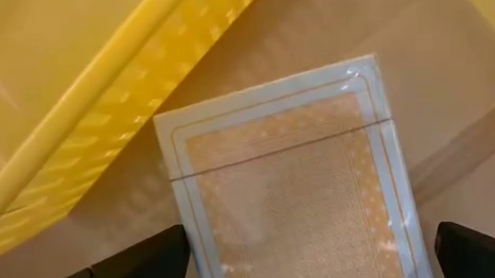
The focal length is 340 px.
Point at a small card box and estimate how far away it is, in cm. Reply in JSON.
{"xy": [296, 216], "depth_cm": 9.9}
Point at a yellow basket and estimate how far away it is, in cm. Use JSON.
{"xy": [67, 100], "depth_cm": 6.1}
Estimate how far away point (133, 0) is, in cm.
11.5
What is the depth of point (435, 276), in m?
0.117
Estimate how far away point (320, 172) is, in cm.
9.8
